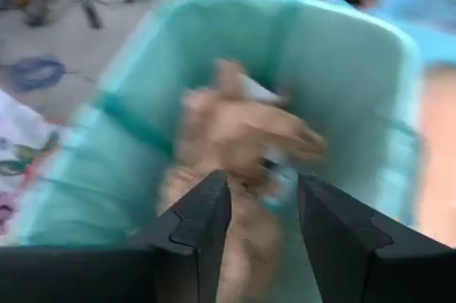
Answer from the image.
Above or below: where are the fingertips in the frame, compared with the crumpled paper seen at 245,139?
below
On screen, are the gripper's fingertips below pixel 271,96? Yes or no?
yes
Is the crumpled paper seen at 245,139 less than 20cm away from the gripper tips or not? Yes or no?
yes
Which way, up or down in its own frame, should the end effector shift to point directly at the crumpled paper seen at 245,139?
down
